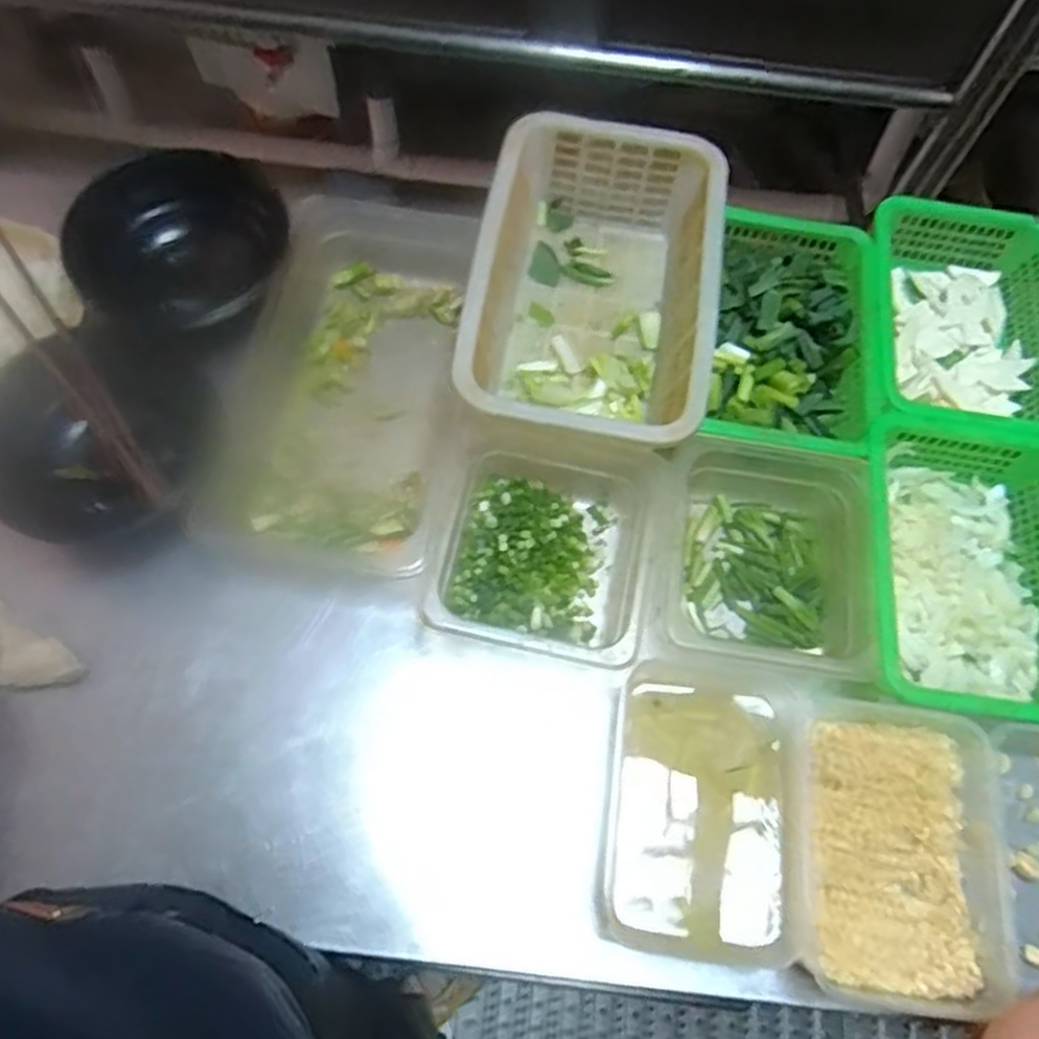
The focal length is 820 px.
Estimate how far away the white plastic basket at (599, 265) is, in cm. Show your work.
Opposite edges: (621, 124), (571, 432)
True span ~ 25.3 cm
Apparent span = sqrt((621 - 571)**2 + (432 - 124)**2) = 312 px
Depth = focal length * true span / apparent span = 820 * 25.3 / 312 = 66.5 cm
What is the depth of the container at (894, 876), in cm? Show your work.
Opposite edges: (898, 708), (906, 1001)
True span ~ 19.2 cm
Apparent span = sqrt((906 - 898)**2 + (1001 - 708)**2) = 293 px
Depth = focal length * true span / apparent span = 820 * 19.2 / 293 = 53.7 cm
